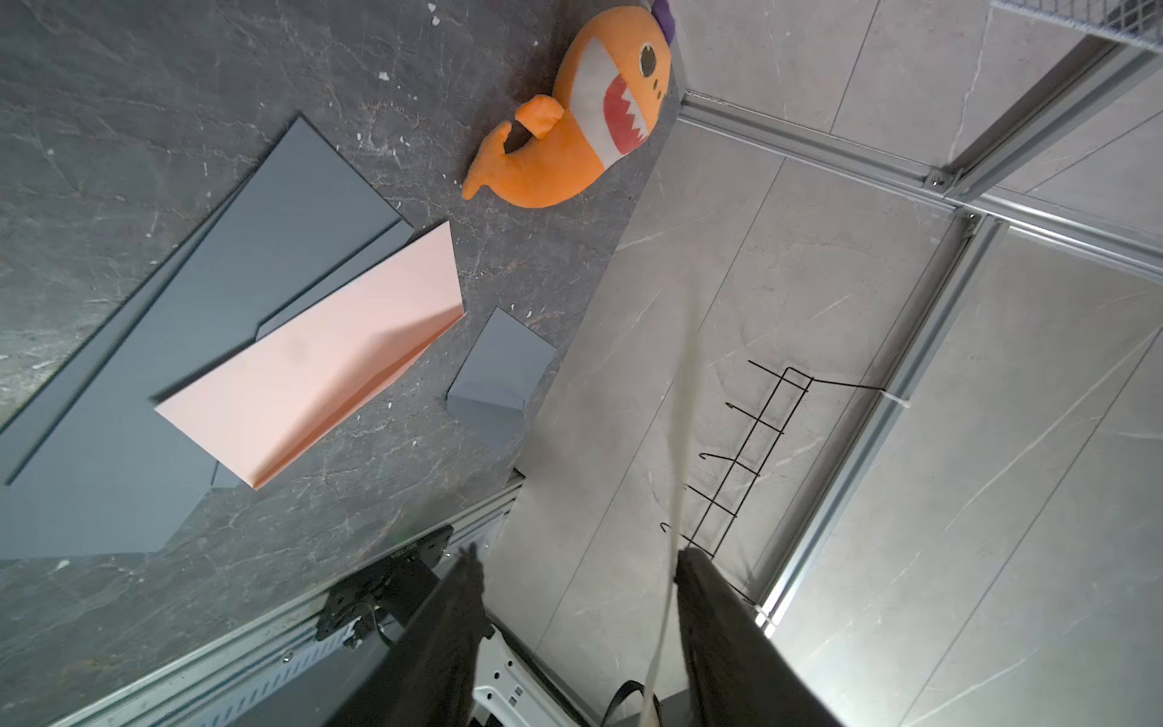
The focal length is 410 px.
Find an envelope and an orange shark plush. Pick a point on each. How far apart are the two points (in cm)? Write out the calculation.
Envelope: at (276, 397), depth ≈ 29.0 cm
Orange shark plush: at (587, 125), depth ≈ 36.3 cm
Gap in the image plane ≈ 31.3 cm
Depth gap = 36.3 - 29.0 = 7.3 cm
Total distance = sqrt(gap in the image plane^2 + depth gap^2) = sqrt(31.3^2 + 7.3^2) = 32.1 cm
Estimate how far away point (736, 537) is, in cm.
69.3
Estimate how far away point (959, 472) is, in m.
0.585
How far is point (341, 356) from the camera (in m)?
0.320
